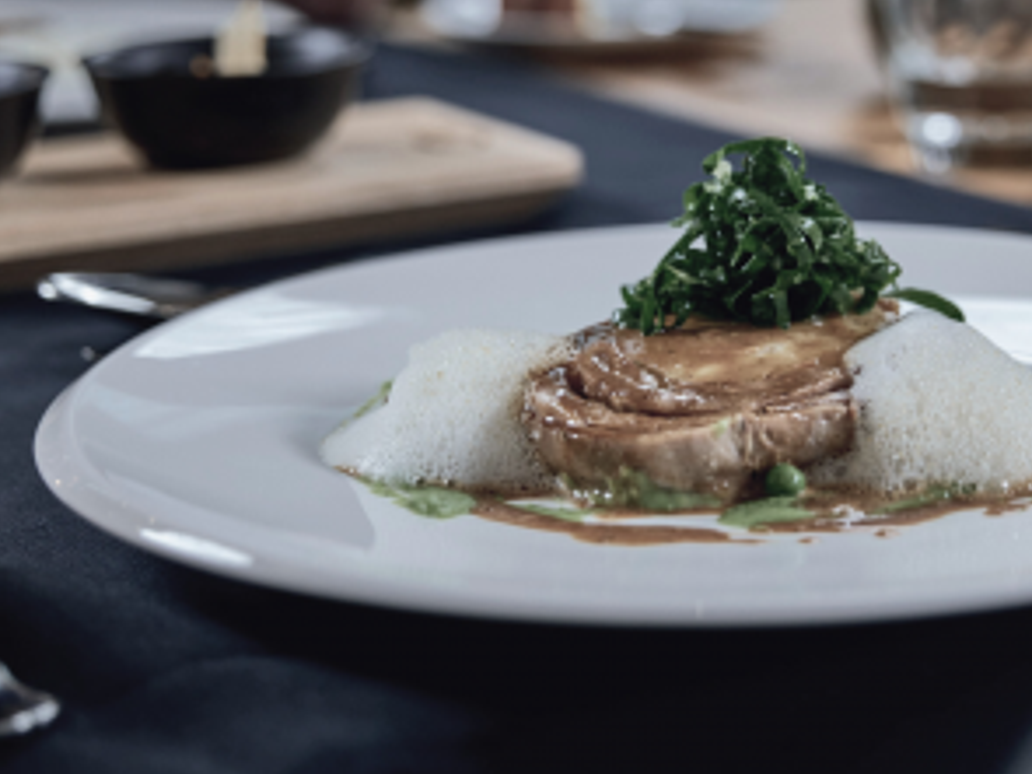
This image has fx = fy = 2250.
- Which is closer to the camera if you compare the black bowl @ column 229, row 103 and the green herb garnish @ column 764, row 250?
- The green herb garnish
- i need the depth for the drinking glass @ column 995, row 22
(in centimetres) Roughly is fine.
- 80 centimetres
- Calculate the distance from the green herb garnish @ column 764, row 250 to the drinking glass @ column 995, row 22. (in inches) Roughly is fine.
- 13 inches
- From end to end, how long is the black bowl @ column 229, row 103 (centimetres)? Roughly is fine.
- 8 centimetres
